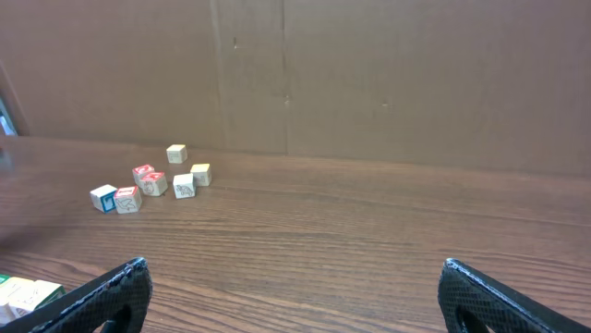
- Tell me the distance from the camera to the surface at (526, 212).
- around 43.8 centimetres
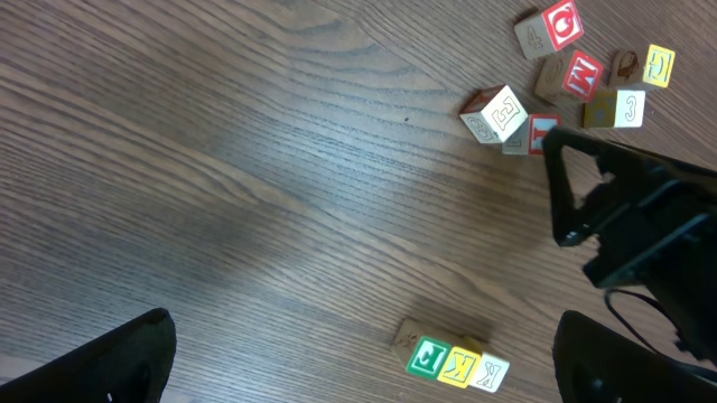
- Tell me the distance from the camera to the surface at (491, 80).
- around 28.7 centimetres
